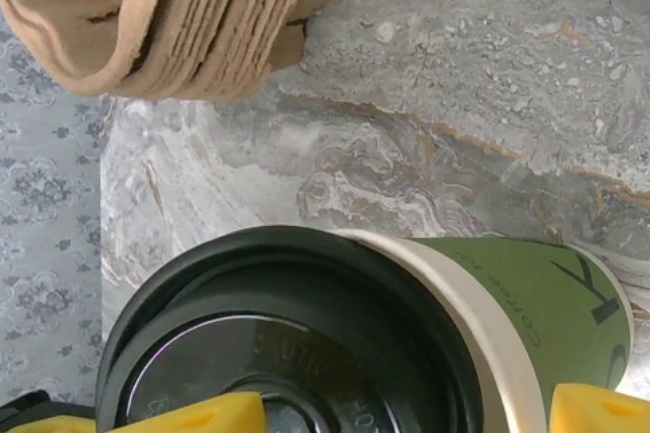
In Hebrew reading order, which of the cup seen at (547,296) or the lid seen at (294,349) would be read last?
the lid

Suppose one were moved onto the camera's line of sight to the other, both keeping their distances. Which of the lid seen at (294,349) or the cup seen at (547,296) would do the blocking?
the lid

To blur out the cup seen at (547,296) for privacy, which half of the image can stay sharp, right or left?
left

